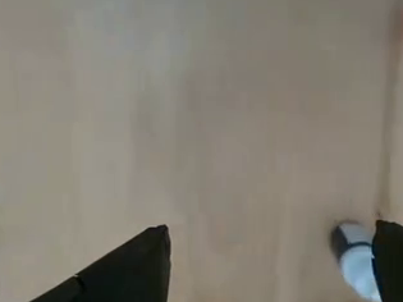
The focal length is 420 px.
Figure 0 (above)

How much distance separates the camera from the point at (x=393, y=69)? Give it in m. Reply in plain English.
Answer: The camera is separated from the point at (x=393, y=69) by 0.175 meters.
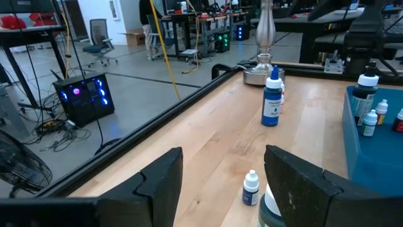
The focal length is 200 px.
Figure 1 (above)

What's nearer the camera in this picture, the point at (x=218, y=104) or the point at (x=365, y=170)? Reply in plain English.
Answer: Checking the point at (x=218, y=104) against the point at (x=365, y=170), the one with less depth is the point at (x=365, y=170).
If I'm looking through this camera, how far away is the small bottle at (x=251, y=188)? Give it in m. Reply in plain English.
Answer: The range from the camera to the small bottle at (x=251, y=188) is 0.236 meters.
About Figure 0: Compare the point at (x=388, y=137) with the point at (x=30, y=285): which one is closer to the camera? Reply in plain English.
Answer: Depth-wise, of the point at (x=388, y=137) and the point at (x=30, y=285), the nearer is the point at (x=388, y=137).
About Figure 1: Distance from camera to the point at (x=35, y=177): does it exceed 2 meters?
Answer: No.
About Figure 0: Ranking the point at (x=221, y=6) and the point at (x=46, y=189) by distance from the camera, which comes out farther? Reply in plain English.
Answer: Of the point at (x=221, y=6) and the point at (x=46, y=189), the one sitting further away is the point at (x=46, y=189).
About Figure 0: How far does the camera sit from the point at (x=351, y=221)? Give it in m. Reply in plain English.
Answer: The depth of the point at (x=351, y=221) is 0.197 meters.
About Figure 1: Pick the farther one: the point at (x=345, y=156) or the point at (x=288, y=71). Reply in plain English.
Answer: Seen from the camera, of the point at (x=345, y=156) and the point at (x=288, y=71) the further one is the point at (x=288, y=71).
